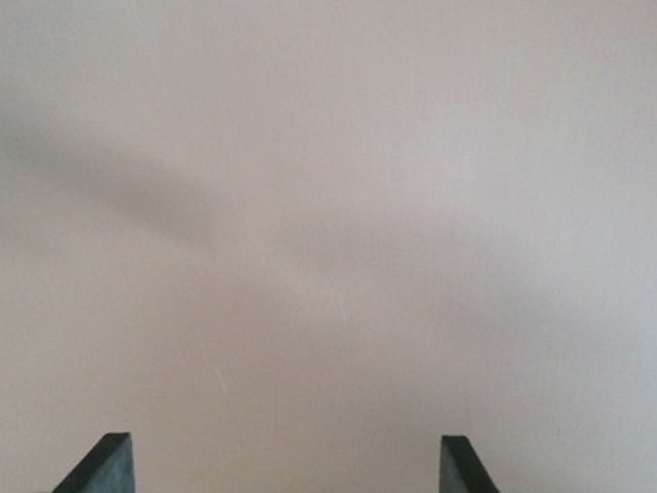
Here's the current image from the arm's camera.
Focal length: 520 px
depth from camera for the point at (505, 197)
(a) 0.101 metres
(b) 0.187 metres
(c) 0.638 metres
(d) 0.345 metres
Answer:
(d)
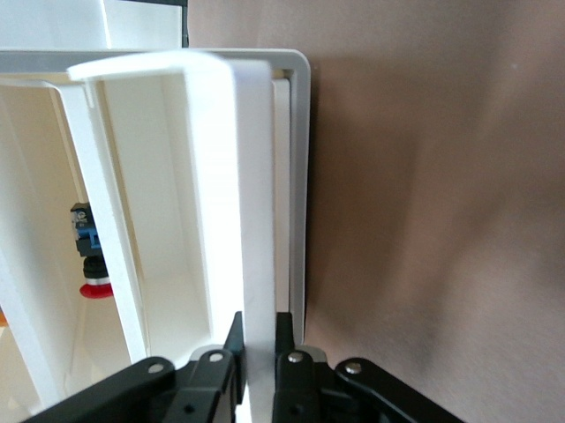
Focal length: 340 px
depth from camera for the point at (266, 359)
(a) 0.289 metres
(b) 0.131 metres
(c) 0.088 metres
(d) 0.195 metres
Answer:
(b)
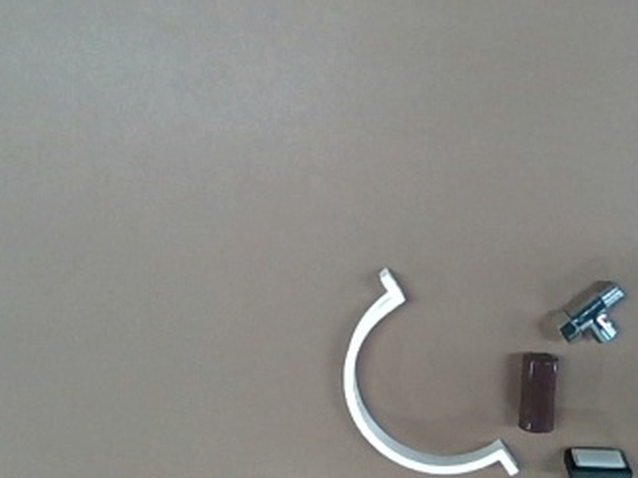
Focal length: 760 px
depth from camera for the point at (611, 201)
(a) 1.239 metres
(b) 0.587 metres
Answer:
(b)
